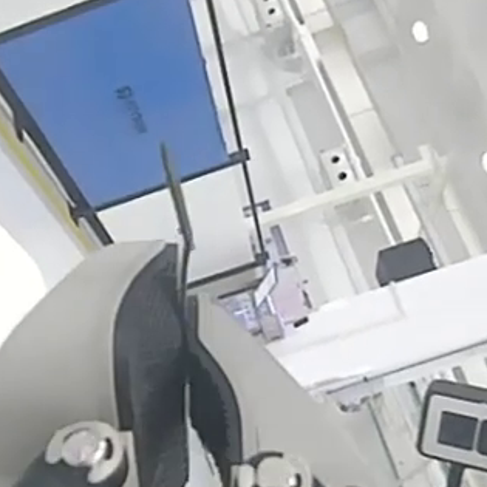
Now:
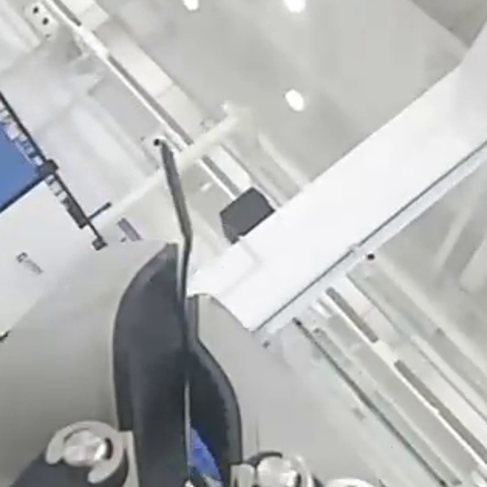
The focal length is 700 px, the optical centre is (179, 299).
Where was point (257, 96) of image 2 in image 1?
[455, 148]
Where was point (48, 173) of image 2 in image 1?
[238, 162]
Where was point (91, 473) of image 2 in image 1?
on the gripper
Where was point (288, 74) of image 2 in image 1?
out of view
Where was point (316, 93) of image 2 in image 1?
out of view
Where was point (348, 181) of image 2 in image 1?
out of view
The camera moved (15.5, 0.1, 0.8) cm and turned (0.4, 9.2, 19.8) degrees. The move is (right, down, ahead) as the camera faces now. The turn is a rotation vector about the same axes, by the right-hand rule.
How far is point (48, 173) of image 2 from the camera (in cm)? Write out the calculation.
Same point in image 1: (238, 162)
Lens distortion: small
Without the rotation = (238, 162) rotated by (-0.4, -9.2, -19.8) degrees = (78, 174)
Parallax in x = 78 - 48 = 30 px
Pixels from centre = 78 - 179 = -101 px
Depth = (focal length · move right - pixels from centre · move ahead) / parallax = (700 · 15.5 - (-101) · 0.8) / 30 = (10850 - (-80.8)) / 30 = 10930.8 / 30 = 364.4 cm
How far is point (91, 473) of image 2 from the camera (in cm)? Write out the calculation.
Same point in image 1: it moves with the camera, so can't triangulate
Depth by eye ≈ 9.2 cm
